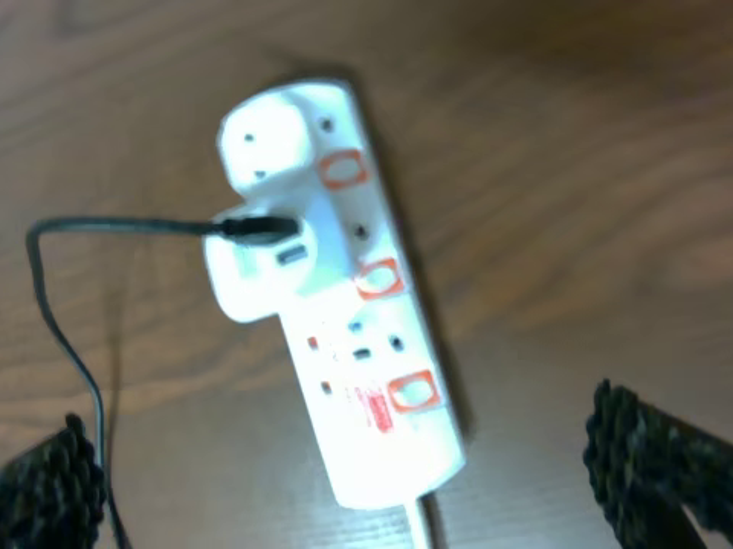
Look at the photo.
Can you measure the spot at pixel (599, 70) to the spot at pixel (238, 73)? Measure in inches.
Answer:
Around 7.2 inches.
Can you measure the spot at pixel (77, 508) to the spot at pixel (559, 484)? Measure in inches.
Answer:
Around 8.4 inches.
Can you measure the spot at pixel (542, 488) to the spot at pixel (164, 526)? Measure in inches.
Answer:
Around 8.7 inches.
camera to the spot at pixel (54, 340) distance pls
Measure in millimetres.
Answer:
Around 313 millimetres.
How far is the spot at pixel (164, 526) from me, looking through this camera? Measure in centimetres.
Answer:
Around 29.5 centimetres.
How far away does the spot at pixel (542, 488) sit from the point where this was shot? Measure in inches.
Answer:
Around 9.4 inches.
